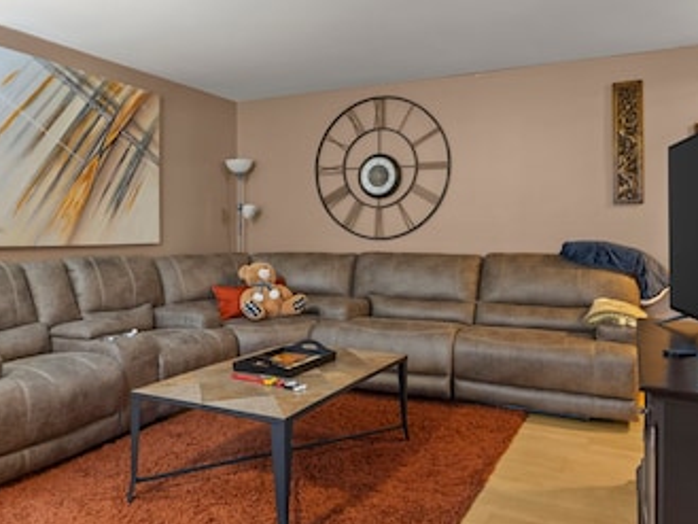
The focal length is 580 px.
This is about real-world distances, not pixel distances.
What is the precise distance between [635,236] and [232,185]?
11.0ft

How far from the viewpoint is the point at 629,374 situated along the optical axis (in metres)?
3.30

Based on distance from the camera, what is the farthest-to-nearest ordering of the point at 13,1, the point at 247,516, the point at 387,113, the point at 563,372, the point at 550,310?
the point at 387,113 > the point at 550,310 > the point at 563,372 > the point at 13,1 > the point at 247,516

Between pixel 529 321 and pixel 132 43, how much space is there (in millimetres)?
3148

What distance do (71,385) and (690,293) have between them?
258cm

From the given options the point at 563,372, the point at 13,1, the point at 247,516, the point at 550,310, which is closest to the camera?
the point at 247,516

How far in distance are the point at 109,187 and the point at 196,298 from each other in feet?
3.33

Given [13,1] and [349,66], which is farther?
[349,66]

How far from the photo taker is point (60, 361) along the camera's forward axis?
2732 mm

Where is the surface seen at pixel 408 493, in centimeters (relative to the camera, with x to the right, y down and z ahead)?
(23, 92, 247)

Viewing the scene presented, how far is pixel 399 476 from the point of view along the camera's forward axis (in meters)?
2.63

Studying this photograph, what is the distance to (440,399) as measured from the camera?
374cm

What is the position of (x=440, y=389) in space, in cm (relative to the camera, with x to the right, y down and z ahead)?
(53, 75, 368)

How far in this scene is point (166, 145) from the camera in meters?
4.52

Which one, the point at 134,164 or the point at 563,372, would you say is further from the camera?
the point at 134,164

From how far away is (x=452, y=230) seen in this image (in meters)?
4.75

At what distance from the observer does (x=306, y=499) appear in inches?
94.0

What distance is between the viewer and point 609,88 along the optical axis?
4.20 meters

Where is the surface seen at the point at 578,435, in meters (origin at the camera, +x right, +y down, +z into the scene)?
(1.16, 0.88, 3.21)

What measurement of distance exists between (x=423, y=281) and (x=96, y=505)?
110 inches

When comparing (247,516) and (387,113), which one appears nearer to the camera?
(247,516)

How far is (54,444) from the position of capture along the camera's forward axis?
8.42 feet

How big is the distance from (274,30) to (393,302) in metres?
2.15
